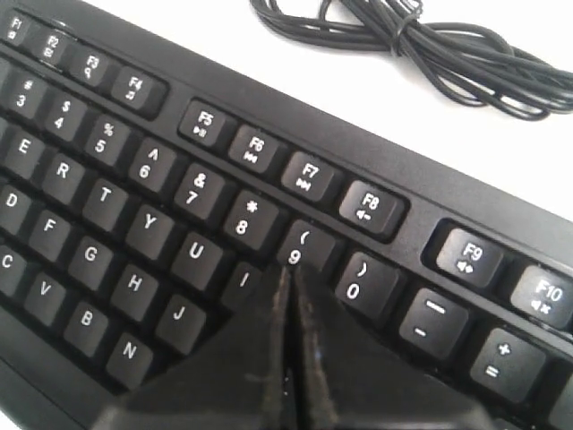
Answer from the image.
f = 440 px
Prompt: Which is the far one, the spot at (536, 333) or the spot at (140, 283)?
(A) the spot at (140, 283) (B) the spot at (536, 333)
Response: A

